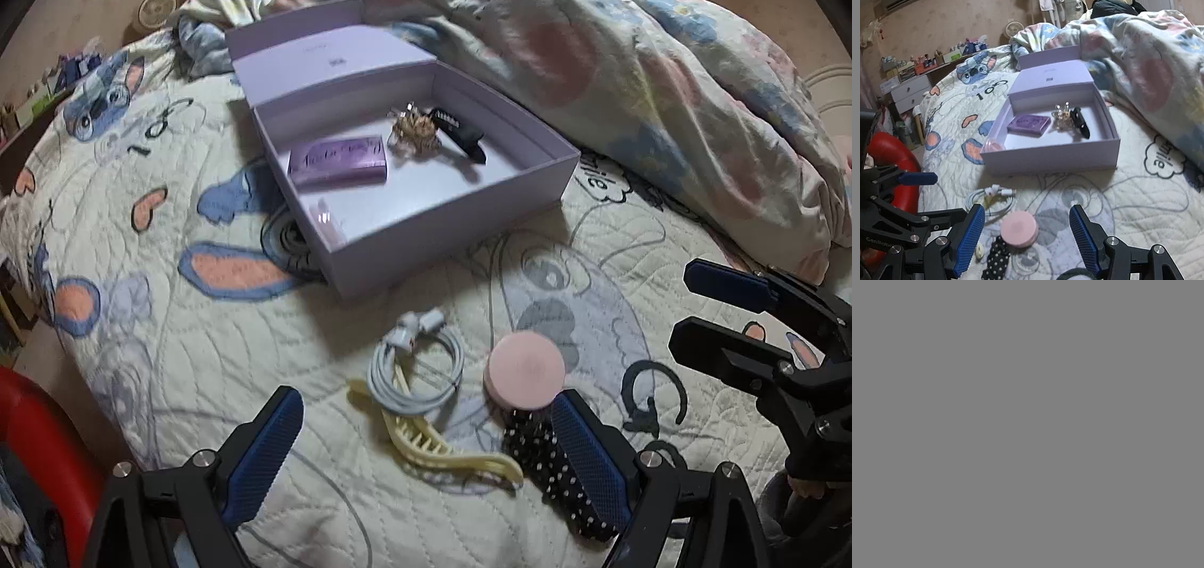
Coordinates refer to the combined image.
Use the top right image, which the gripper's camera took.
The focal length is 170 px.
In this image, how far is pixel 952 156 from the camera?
14.38 inches

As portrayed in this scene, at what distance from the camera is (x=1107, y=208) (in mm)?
207

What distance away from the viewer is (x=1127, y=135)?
12.02 inches

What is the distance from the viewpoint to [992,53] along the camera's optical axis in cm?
86.1

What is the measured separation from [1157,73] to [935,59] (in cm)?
196.4

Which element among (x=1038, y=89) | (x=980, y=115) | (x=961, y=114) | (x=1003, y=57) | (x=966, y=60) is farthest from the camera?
(x=1003, y=57)

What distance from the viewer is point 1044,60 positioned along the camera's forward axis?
57.1cm

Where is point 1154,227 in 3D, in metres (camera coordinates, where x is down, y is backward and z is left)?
(0.110, -0.162, -0.168)

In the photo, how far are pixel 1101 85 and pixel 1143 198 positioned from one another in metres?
0.35

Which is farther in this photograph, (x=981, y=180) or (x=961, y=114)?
(x=961, y=114)

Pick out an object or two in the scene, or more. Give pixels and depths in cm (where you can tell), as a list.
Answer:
- crumpled floral duvet (1167, 70)
- black clip (1081, 123): 30.1 cm
- round pink compact (1019, 231): 19.2 cm
- coiled white cable (990, 194)
- dresser (910, 92): 123.4 cm
- open lilac box (1052, 158): 25.4 cm

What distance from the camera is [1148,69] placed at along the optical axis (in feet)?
0.92

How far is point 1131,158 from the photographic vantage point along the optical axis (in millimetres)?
261

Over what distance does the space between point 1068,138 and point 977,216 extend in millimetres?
260

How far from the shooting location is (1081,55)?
53.6cm

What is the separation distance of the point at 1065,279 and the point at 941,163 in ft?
1.13

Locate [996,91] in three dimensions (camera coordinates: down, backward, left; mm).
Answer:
(-186, -622, 135)

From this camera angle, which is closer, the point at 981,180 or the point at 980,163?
the point at 981,180
